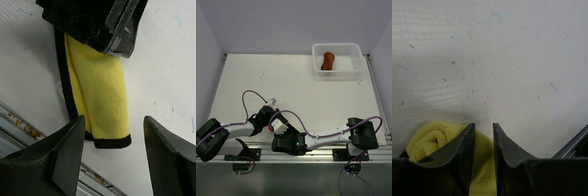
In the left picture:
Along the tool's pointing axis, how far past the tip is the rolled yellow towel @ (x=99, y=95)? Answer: 0.042m.
